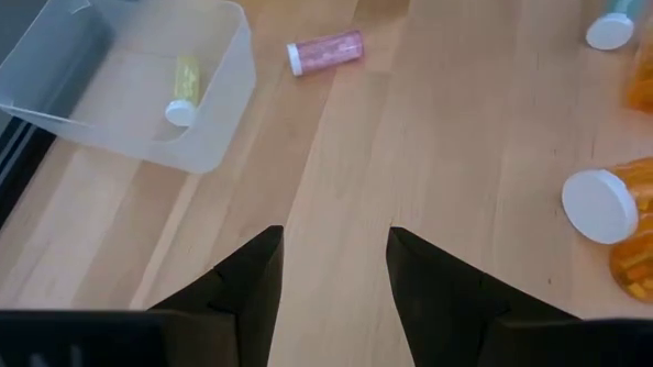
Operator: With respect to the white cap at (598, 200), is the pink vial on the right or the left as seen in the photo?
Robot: Left.
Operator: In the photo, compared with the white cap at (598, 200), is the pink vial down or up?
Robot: Up.
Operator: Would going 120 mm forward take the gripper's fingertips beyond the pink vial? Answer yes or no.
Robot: No.
